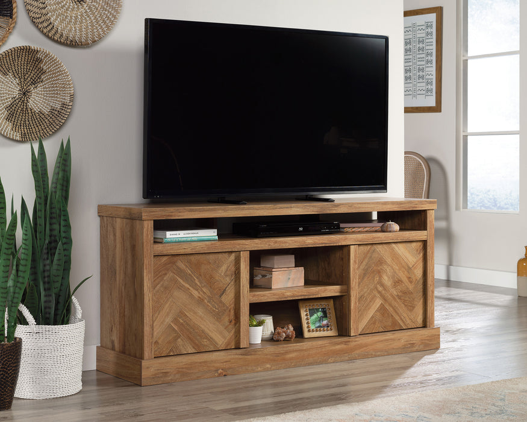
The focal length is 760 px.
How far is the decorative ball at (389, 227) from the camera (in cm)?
362.7
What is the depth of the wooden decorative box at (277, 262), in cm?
347.7
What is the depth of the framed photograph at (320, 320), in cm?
354.3
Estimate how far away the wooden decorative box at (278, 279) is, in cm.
345.7
